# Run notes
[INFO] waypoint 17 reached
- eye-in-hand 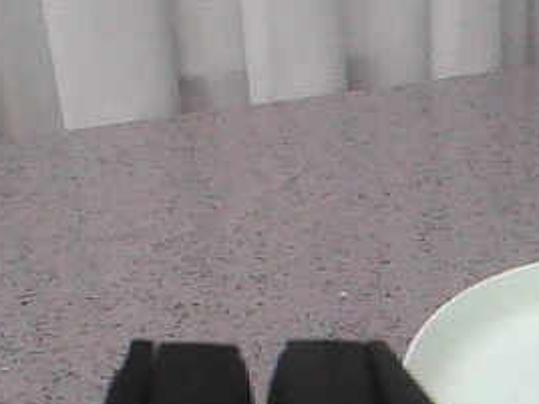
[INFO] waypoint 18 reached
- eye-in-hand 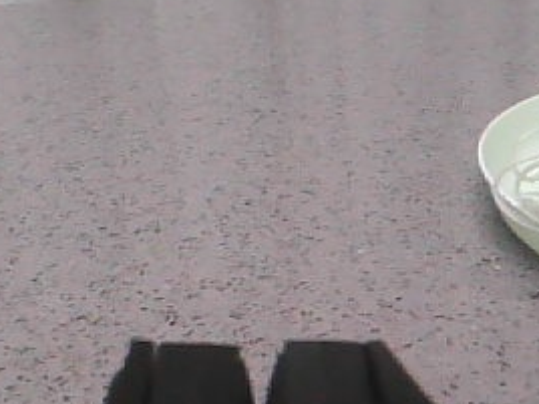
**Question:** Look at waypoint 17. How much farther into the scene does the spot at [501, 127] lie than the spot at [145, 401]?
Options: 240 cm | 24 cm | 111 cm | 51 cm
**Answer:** 51 cm

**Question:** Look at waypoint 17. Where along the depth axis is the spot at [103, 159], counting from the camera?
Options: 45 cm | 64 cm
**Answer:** 64 cm

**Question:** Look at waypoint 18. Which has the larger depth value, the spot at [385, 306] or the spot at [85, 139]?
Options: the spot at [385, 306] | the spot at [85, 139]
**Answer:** the spot at [85, 139]

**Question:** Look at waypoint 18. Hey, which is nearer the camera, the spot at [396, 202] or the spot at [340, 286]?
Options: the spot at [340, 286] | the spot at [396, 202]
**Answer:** the spot at [340, 286]

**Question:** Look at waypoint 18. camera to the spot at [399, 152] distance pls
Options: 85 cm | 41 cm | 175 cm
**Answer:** 41 cm

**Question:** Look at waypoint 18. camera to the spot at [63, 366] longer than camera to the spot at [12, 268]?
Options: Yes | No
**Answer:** No

